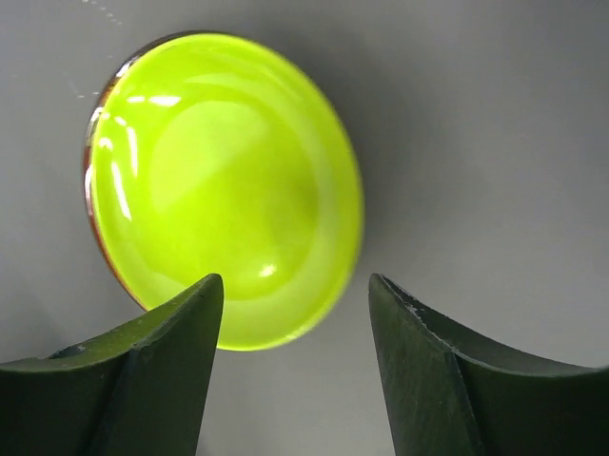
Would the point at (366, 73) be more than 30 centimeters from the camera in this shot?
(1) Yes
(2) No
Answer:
(2) No
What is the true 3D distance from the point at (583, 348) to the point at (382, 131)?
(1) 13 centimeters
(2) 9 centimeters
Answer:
(1) 13 centimeters
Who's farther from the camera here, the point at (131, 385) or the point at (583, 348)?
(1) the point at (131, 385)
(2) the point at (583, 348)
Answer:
(2) the point at (583, 348)
